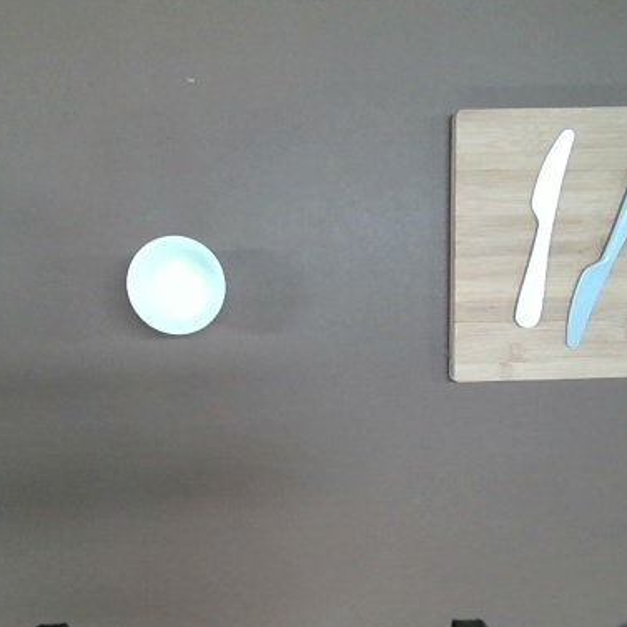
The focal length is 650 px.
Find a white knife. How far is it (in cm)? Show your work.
Position in the image: (549, 182)
Endpoints: (523, 327), (559, 135)
Size in the image = √((559 - 523)² + (327 - 135)²) = 195 px
True size ≈ 16.8 cm
Depth = focal length · true size / size in the image = 650 · 16.8 / 195 = 56.0 cm
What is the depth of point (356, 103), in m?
0.56
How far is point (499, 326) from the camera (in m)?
0.58
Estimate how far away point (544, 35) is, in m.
0.55
